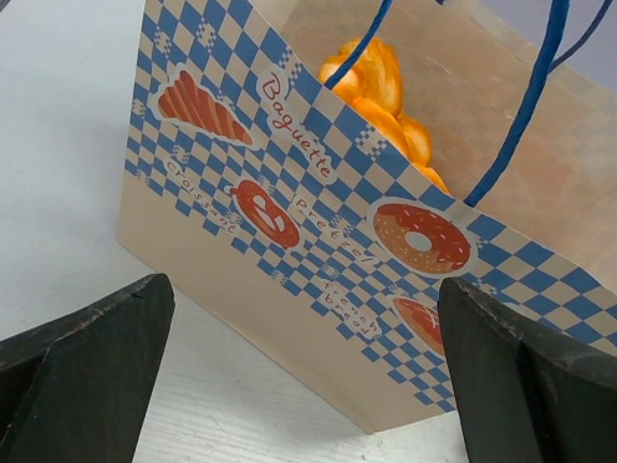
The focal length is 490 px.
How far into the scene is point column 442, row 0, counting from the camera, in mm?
277 millimetres
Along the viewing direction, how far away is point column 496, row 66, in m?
0.292 metres
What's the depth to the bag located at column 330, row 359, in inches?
14.5 inches
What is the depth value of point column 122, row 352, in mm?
114 millimetres
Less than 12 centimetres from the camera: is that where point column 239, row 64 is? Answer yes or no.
no
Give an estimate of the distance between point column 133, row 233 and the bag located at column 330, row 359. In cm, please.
18.6 centimetres
